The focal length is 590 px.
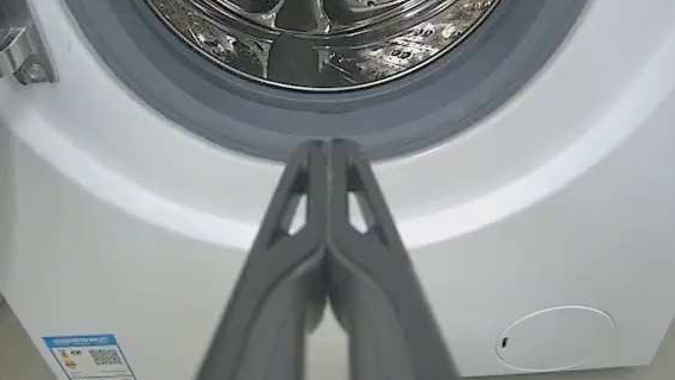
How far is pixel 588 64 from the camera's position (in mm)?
395

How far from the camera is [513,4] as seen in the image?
396 millimetres

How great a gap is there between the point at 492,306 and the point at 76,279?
1.198ft

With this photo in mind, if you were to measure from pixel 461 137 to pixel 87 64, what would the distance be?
0.272m

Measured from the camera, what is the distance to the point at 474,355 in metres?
0.596

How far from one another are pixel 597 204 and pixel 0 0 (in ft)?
1.461

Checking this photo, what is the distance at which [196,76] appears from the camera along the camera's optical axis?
44.7 centimetres

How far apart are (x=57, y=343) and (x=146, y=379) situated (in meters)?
0.097

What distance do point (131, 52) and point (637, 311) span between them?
49.7 cm

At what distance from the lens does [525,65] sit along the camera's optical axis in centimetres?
39.2

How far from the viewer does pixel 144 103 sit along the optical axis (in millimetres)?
412

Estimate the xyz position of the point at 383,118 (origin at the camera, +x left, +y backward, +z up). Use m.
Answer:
(-0.034, -0.445, 0.055)

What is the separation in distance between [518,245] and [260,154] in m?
0.222

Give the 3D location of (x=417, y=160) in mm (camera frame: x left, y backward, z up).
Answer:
(-60, -449, 22)

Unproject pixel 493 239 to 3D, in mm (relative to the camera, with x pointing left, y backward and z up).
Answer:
(-125, -479, -40)

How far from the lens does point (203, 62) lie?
1.557ft

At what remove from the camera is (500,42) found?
1.318 feet

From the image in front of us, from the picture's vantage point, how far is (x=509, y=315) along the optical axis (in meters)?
0.552
